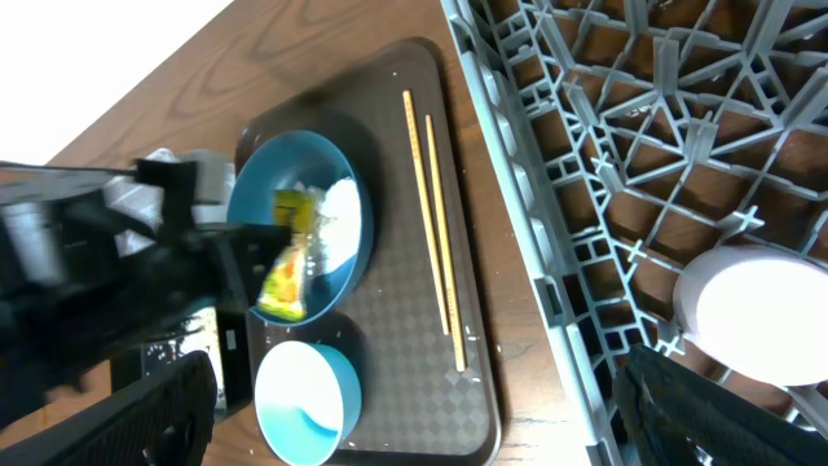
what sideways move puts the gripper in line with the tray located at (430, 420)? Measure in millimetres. right by 17 millimeters
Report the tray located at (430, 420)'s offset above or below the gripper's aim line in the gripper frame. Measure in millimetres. down by 245 millimeters
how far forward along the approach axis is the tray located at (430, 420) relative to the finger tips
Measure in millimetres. approximately 205 millimeters
